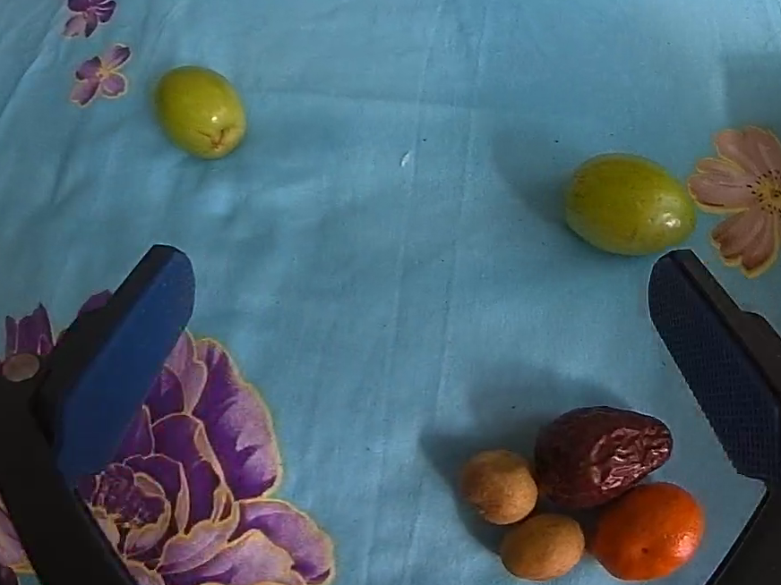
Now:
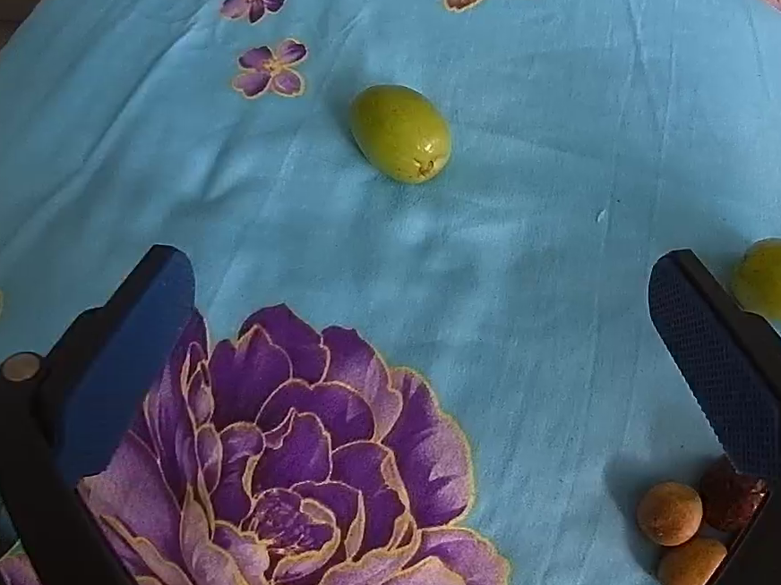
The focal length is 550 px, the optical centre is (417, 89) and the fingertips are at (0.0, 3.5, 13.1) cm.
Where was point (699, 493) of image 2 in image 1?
[529, 463]
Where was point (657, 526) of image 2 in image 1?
[476, 501]
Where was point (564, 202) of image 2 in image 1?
[365, 151]
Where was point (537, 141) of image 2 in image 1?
[337, 93]
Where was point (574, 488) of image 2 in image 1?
[386, 457]
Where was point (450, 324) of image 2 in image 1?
[248, 291]
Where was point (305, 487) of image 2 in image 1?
[135, 461]
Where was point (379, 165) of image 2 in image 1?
[181, 145]
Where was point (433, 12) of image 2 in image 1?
out of view
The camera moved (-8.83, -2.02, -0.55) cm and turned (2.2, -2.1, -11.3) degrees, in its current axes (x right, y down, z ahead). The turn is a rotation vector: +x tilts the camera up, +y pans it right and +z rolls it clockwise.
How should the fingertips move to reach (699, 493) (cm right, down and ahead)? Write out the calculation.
Same point in image 1: (529, 463)
Lens distortion: too large to triangulate
Depth by eye ≈ 14.4 cm
Right of the camera ≈ 10.6 cm
Down from the camera ≈ 15.1 cm
From the fingertips = (right, down, depth) − fingertips = (10.6, 15.1, 14.4) − (0.0, 3.5, 13.1) = (10.6, 11.6, 1.3) cm
If I closed now, would that point be between the fingertips? no
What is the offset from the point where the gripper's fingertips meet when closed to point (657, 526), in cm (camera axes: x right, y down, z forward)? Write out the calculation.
Same point in image 1: (476, 501)
Lens distortion: too large to triangulate
Depth by eye ≈ 13.6 cm
Right of the camera ≈ 8.6 cm
Down from the camera ≈ 15.6 cm
From the fingertips = (right, down, depth) − fingertips = (8.6, 15.6, 13.6) − (0.0, 3.5, 13.1) = (8.6, 12.1, 0.5) cm
If I closed now, would that point be between the fingertips? no
